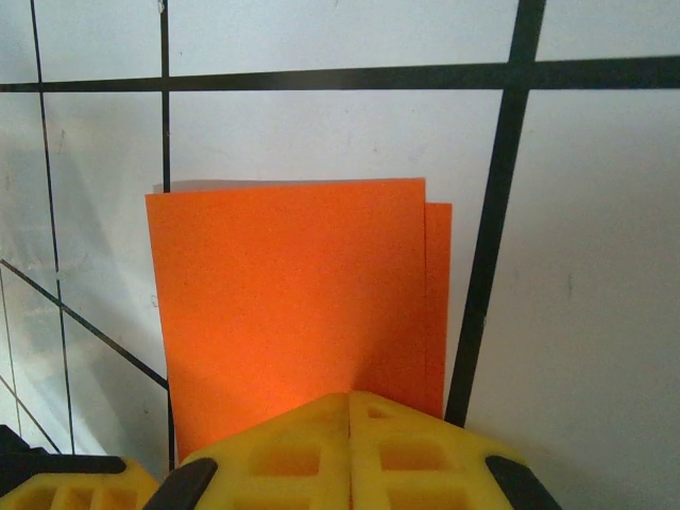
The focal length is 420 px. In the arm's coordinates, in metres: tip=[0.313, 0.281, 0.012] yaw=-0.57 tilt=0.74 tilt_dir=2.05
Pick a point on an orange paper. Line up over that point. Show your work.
Orange paper: pixel (291, 286)
Spot straight below the gripper: (354, 410)
Offset right in the picture ≈ -0.016 m
Offset up in the picture ≈ 0.027 m
Picture right, in the arm's axes = (cos(yaw), sin(yaw)) = (cos(-0.57), sin(-0.57)) = (0.842, -0.540)
Picture up, in the arm's axes = (-sin(yaw), cos(yaw)) = (0.540, 0.842)
Move = offset right × picture right + offset up × picture up = -0.016 × (0.842, -0.540) + 0.027 × (0.540, 0.842) = (0.001, 0.031) m
New position = tip + move = (0.313, 0.281) + (0.001, 0.031) = (0.314, 0.312) m
Length of the move = √(0.001² + 0.031²) = 0.031 m
Lined up before moving (within 0.02 m)? 0.031 ≥ 0.02, so no
